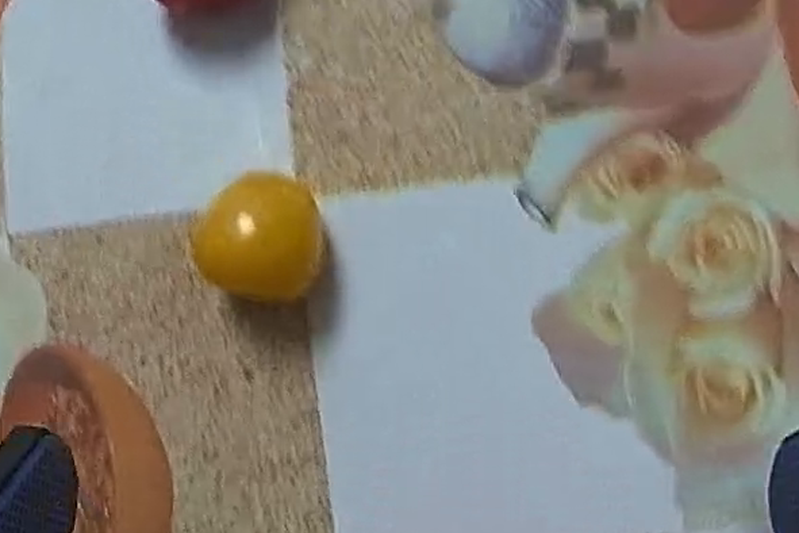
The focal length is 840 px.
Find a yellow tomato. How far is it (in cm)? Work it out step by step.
Pixel: (262, 236)
Edges: (234, 293), (292, 177)
Size in the image = √((292 - 234)² + (293 - 177)²) = 130 px
Physical size ≈ 2.1 cm
Distance from the camera = focal length × physical size / size in the image = 840 × 2.1 / 130 = 13.6 cm
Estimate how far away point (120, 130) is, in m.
0.15
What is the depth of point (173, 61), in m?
0.15
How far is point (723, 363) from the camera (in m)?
0.13
